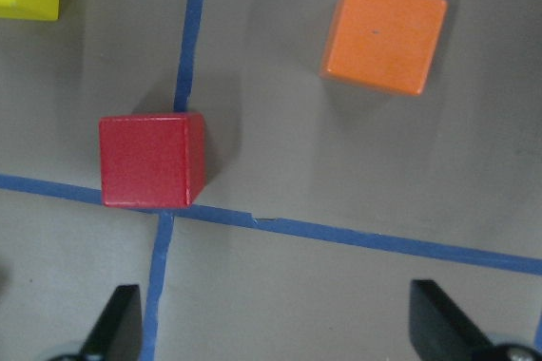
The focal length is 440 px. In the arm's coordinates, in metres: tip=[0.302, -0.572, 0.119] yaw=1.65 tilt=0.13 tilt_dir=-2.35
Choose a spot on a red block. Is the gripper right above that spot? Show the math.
Red block: pixel (152, 152)
Spot straight below the gripper: (275, 221)
Offset right in the picture ≈ -0.063 m
Offset up in the picture ≈ 0.047 m
Picture right, in the arm's axes = (cos(yaw), sin(yaw)) = (cos(1.65), sin(1.65)) = (-0.079, 0.997)
Picture up, in the arm's axes = (-sin(yaw), cos(yaw)) = (-0.997, -0.079)
Move = offset right · picture right + offset up · picture up = -0.063 · (-0.079, 0.997) + 0.047 · (-0.997, -0.079) = (-0.042, -0.067) m
Goal = tip + move = (0.302, -0.572) + (-0.042, -0.067) = (0.260, -0.639) m
Length of the move = √((-0.042)² + (-0.067)²) = 0.079 m
Lined up (within 0.02 m)? 0.079 ≥ 0.02, so no
